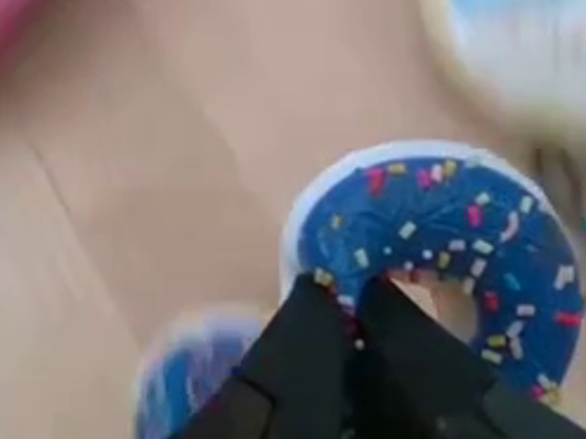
Question: I want to know how far the surface at (x=183, y=317) is from the camera. No need to be exact.
Answer: 20 centimetres.

Question: closer one? the surface at (x=539, y=423) / the surface at (x=478, y=22)
Answer: The surface at (x=539, y=423).

Question: From where this photo was taken, how far away is the surface at (x=294, y=24)? No need to be exact.
Answer: 20 centimetres.

Question: Where along the depth axis is the surface at (x=558, y=88), counting from the camera? No need to be exact.
Answer: 16 centimetres.

Question: Okay, the surface at (x=8, y=154) versus the surface at (x=303, y=317): which one's closer to the camera?
Answer: The surface at (x=303, y=317).

Question: how far is it the surface at (x=294, y=24) to the surface at (x=303, y=317)
No need to be exact.
Answer: 13 centimetres.

